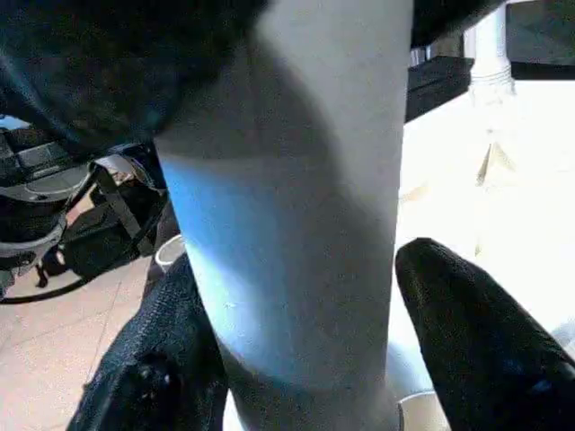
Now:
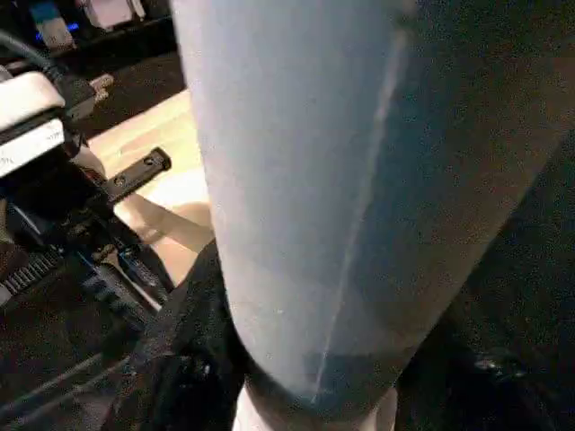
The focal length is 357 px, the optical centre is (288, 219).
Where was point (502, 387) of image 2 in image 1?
moved
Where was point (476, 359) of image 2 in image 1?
moved
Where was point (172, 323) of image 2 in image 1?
on the gripper
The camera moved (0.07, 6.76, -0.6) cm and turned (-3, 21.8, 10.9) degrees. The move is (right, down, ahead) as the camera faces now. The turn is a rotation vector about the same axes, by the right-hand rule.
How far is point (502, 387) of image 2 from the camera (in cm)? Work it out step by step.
Match in image 1: it moved, so can't triangulate
Estimated depth: about 6.6 cm
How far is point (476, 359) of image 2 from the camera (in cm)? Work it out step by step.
Match in image 1: it moved, so can't triangulate
Estimated depth: about 7.2 cm
